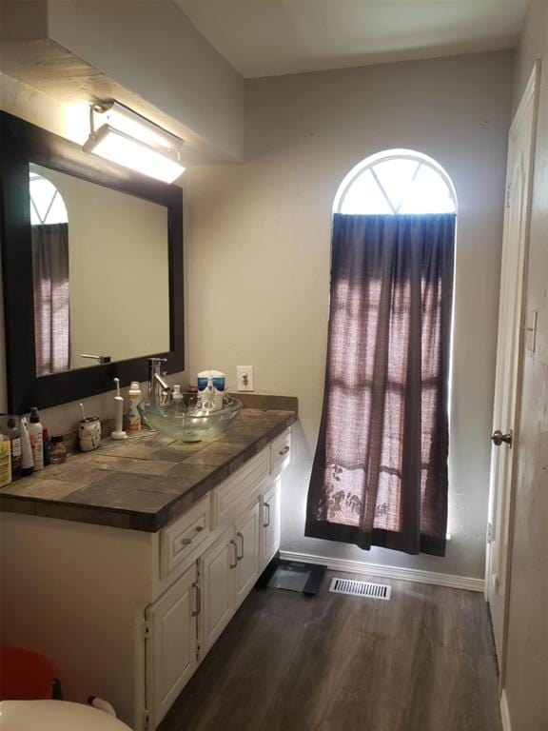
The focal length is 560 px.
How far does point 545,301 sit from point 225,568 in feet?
4.84

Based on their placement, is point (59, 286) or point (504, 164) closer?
point (59, 286)

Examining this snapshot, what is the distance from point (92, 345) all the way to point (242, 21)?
1.41m

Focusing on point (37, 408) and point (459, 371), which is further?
point (459, 371)

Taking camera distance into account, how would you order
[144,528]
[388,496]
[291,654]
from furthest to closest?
[388,496], [291,654], [144,528]

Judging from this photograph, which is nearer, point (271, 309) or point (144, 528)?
point (144, 528)

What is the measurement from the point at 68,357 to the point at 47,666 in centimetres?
101

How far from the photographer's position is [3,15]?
1.52 meters

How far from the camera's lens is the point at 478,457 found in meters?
2.65

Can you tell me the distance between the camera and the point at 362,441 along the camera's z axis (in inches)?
108

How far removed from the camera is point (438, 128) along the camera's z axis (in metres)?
2.57

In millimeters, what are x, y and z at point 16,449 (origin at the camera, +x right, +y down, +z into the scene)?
(-813, 266, 1784)

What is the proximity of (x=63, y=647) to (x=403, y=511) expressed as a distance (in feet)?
5.25

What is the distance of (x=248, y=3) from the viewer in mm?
2105

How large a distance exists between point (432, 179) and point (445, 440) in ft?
4.08

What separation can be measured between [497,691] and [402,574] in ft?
2.63

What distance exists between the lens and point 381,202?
278 cm

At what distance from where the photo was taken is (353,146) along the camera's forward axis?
2693 mm

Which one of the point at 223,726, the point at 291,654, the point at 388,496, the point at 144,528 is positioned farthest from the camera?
the point at 388,496

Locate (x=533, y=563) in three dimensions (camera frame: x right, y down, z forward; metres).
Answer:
(0.68, 0.52, 1.47)

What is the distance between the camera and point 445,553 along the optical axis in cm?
273

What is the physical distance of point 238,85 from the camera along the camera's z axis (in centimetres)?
274

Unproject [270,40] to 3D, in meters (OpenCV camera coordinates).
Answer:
(-0.01, -1.38, 2.41)
